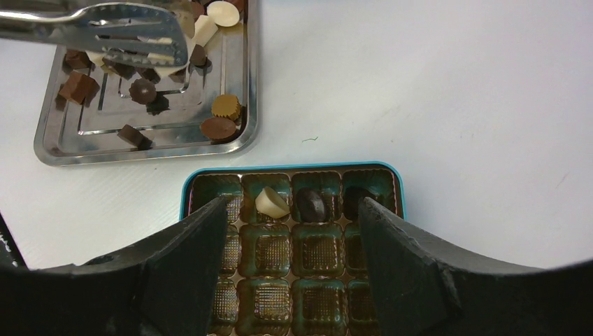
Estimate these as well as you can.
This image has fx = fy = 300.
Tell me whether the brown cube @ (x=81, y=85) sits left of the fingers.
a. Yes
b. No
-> a
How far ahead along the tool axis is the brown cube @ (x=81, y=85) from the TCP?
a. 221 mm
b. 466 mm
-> a
